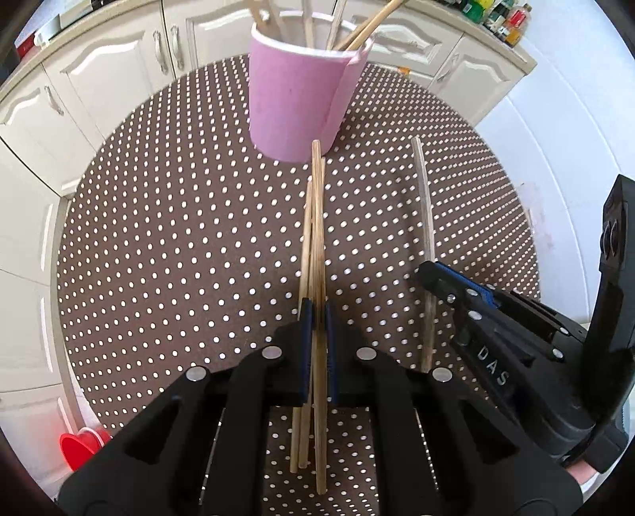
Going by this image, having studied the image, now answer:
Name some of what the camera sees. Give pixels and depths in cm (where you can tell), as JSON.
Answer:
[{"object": "pink cup", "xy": [295, 99], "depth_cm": 13.7}, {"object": "round dotted table", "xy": [178, 237], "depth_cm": 16.6}, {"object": "red container", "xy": [81, 444]}, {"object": "chopstick", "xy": [316, 237]}]

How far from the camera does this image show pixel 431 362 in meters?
0.176

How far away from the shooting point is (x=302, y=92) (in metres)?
0.131

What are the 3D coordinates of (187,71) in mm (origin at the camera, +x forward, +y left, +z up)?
(461, 353, 467)

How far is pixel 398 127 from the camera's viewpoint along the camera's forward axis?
9.73 inches

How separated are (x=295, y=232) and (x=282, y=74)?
114 millimetres

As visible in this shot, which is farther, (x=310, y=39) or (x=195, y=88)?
(x=195, y=88)

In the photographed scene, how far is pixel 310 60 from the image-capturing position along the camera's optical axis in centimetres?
10.7

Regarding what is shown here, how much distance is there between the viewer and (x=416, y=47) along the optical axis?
504 millimetres

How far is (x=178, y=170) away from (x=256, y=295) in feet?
0.423

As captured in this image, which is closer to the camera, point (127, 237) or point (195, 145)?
point (127, 237)

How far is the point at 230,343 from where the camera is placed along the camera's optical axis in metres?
0.153

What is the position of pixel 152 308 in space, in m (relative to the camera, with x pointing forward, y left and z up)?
(0.147, 0.124, -0.047)

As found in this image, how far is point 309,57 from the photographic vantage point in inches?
4.15

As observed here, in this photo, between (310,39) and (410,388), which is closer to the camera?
(410,388)

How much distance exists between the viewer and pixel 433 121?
0.876 ft

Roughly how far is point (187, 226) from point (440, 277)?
7.25 inches

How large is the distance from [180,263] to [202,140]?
0.381ft
